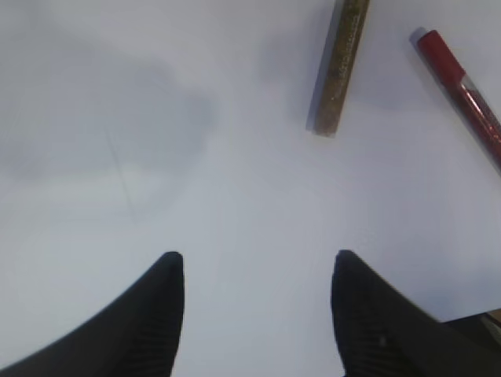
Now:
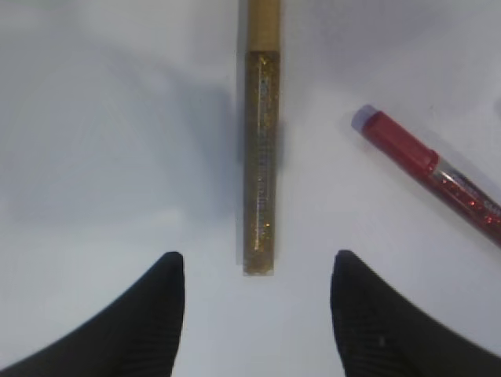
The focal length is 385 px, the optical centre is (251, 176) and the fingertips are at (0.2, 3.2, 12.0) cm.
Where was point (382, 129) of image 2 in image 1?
[429, 40]
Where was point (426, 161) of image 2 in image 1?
[455, 73]
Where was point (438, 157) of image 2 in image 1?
[464, 74]
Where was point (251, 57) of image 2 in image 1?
out of view
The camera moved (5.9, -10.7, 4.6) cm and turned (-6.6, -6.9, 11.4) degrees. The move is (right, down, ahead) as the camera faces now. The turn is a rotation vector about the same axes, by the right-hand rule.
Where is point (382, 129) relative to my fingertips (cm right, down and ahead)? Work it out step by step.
Same point in image 1: (429, 40)
Lens distortion: small
With the camera's turn undone = (429, 40) rotated by (6.6, 6.9, -11.4) degrees = (461, -65)
Parallax in y = -65 − 129 = -194 px
Pixels from centre = -65 − 176 = -241 px
Depth = (focal length × move down − pixels from centre × move ahead) ÷ parallax = (385 × (-10.7) − (-241) × 4.6) ÷ (-194) = (-4119.5 − (-1108.6)) ÷ (-194) = -3010.9 ÷ (-194) = 15.5 cm
Right of the camera = (x − centre x) × depth ÷ focal length = (382 − 251) × 15.5 ÷ 385 = 5.3 cm
Down from the camera = (y − centre y) × depth ÷ focal length = (129 − 176) × 15.5 ÷ 385 = -1.9 cm
From the fingertips = (right, down, depth) − fingertips = (5.3, -1.9, 15.5) − (0.2, 3.2, 12.0) = (5.1, -5.1, 3.5) cm
Between the fingers? no
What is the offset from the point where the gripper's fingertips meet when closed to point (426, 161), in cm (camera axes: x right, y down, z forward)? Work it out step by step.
Same point in image 1: (455, 73)
Lens distortion: small
With the camera's turn undone = (455, 73) rotated by (6.6, 6.9, -11.4) degrees = (497, -35)
Parallax in y = -35 − 161 = -196 px
Pixels from centre = -35 − 176 = -211 px
Depth = (focal length × move down − pixels from centre × move ahead) ÷ parallax = (385 × (-10.7) − (-211) × 4.6) ÷ (-196) = (-4119.5 − (-970.6)) ÷ (-196) = -3148.9 ÷ (-196) = 16.1 cm
Right of the camera = (x − centre x) × depth ÷ focal length = (426 − 251) × 16.1 ÷ 385 = 7.3 cm
Down from the camera = (y − centre y) × depth ÷ focal length = (161 − 176) × 16.1 ÷ 385 = -0.6 cm
From the fingertips = (right, down, depth) − fingertips = (7.3, -0.6, 16.1) − (0.2, 3.2, 12.0) = (7.1, -3.8, 4.1) cm
Between the fingers? no
